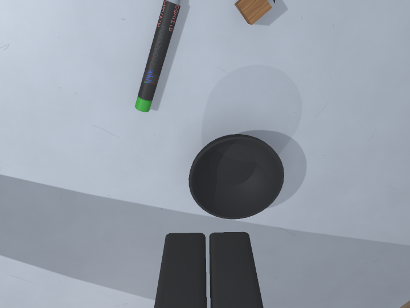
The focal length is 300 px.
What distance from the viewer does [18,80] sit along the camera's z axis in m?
0.336

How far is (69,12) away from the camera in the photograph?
0.309 metres

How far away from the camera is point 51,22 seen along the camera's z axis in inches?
12.30

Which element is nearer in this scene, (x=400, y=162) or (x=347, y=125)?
(x=347, y=125)

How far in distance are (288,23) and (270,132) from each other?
125 millimetres

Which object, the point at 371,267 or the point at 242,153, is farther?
the point at 371,267

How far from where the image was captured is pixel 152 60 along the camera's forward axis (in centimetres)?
31.7

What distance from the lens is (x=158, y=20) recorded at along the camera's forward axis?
31.6 centimetres

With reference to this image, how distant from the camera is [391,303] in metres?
0.530

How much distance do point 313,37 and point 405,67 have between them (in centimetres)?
11.7

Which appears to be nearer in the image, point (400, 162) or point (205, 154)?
point (205, 154)

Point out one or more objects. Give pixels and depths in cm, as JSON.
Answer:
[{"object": "cube", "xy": [253, 9], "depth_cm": 29.3}, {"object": "bowl", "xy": [235, 176], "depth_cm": 39.9}, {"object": "marker", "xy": [157, 54], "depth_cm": 31.4}]

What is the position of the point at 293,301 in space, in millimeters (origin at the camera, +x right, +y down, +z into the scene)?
(152, 252, 518)

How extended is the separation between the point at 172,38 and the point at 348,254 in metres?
0.409

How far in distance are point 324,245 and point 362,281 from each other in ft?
0.364

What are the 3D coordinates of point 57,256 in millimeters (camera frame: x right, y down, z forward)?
(-218, 152, 451)

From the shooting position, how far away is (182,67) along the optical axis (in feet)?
1.108

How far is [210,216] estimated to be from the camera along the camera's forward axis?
0.431m
